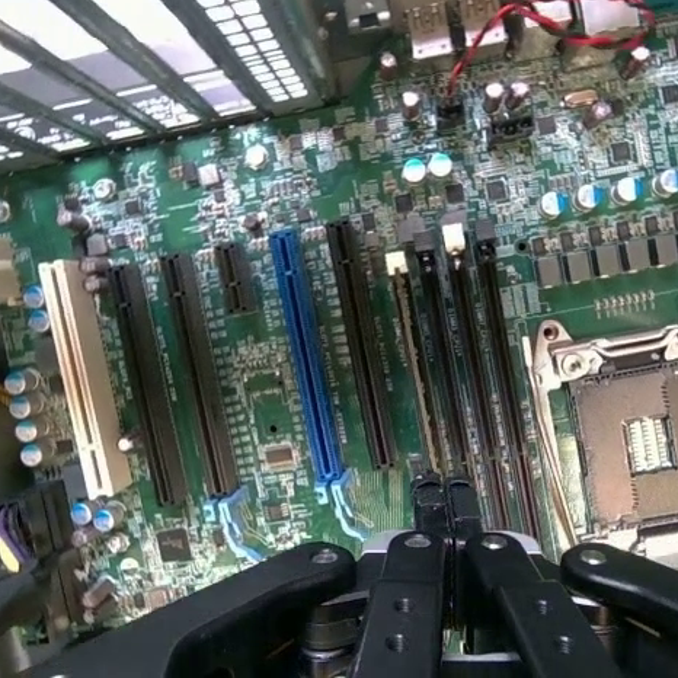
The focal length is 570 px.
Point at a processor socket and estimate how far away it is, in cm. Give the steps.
Location: (652, 435)
Endpoints: (636, 330), (676, 552)
Size in pixels = sqrt((676 - 636)**2 + (552 - 330)**2) = 226 px
Physical size ~ 8.2 cm
Depth = focal length * physical size / size in pixels = 570 * 8.2 / 226 = 20.7 cm
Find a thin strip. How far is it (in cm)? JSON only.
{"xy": [416, 365], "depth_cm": 20.7}
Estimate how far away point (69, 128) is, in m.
0.19
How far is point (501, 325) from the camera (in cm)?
20.2
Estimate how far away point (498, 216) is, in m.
0.21
